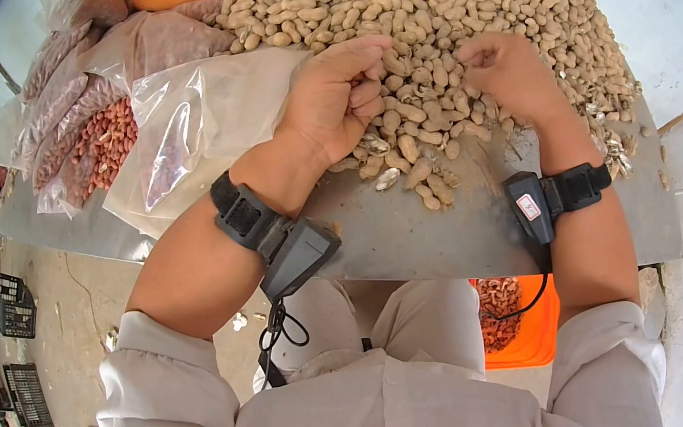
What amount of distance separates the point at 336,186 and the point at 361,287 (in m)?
0.790

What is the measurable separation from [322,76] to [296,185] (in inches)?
3.32

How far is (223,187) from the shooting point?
0.677 feet

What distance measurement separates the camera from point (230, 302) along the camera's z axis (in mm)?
220

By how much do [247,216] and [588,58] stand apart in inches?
20.51

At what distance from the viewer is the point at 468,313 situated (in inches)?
19.25

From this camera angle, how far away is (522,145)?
0.285m

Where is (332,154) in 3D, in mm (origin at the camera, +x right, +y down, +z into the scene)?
(-8, -47, 229)

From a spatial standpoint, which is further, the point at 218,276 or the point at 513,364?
the point at 513,364

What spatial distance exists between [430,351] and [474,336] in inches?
4.03

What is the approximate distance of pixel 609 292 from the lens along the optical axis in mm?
175

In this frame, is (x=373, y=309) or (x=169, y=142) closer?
(x=169, y=142)

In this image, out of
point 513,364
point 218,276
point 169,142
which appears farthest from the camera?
point 513,364

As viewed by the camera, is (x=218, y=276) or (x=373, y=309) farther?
(x=373, y=309)

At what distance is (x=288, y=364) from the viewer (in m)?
0.445

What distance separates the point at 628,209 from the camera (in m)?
0.248

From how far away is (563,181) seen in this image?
197 mm

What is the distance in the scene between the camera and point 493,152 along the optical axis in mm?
281

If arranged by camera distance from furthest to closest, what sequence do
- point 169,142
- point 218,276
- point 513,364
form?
1. point 513,364
2. point 169,142
3. point 218,276

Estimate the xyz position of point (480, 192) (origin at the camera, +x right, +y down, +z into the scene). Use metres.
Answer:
(0.137, -0.022, 0.267)

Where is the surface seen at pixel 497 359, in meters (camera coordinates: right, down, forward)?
(0.528, 0.513, 0.815)

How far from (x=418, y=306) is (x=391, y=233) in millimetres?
331

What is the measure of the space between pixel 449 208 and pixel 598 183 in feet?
0.475
